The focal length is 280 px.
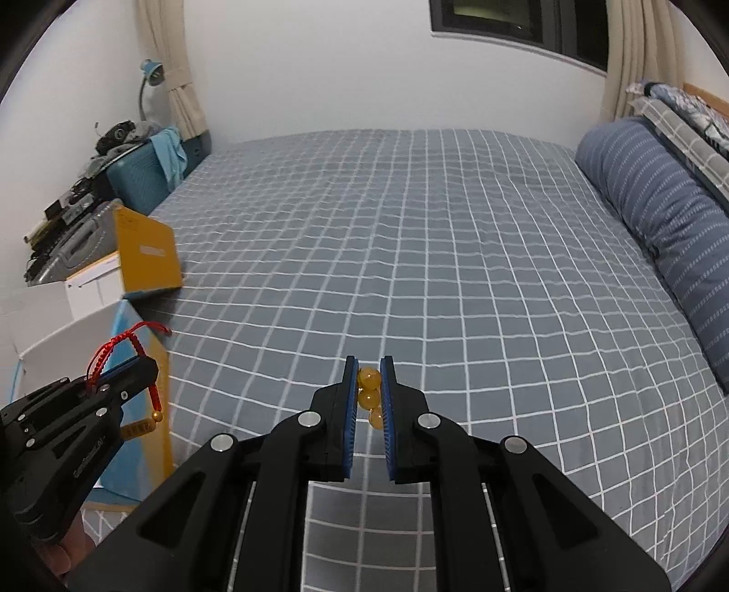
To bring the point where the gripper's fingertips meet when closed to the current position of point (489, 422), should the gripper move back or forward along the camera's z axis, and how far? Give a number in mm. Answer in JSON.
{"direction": "forward", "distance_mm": 117}

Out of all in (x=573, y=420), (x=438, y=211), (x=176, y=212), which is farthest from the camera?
(x=176, y=212)

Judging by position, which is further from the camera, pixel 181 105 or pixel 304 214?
pixel 181 105

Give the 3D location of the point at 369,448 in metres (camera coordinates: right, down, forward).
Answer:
(-0.002, 0.143, 0.237)

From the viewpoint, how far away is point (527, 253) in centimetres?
45.3

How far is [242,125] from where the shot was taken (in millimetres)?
927

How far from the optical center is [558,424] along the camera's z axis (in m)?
0.227

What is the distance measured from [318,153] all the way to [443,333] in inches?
28.98

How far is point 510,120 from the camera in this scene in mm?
782

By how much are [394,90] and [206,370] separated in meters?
0.994

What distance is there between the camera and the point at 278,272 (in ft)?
1.472

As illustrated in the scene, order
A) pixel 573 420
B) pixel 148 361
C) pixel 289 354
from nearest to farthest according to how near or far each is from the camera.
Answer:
1. pixel 148 361
2. pixel 573 420
3. pixel 289 354

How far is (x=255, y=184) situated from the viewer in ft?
2.475

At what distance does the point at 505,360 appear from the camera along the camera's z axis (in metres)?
0.297

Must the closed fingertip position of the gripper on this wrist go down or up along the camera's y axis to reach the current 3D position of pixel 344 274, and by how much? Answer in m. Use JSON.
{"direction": "up", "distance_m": 0.070}

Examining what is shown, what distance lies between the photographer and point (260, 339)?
34.3 cm

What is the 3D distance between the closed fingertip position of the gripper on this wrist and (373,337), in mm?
211

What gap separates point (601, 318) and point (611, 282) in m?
0.125

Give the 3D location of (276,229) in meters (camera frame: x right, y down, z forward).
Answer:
(-0.200, -0.142, 0.558)

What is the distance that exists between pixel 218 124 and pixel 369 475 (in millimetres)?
1325

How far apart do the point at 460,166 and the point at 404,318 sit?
1.830 ft

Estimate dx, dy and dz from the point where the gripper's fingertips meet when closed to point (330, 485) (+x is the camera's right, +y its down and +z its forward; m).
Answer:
(-0.039, 0.135, 0.083)

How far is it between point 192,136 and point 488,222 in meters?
1.140

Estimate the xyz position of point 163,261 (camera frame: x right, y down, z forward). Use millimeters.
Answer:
(-350, -59, 376)

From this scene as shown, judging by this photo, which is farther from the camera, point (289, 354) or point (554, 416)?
point (289, 354)

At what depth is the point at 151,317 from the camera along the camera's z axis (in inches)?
15.22
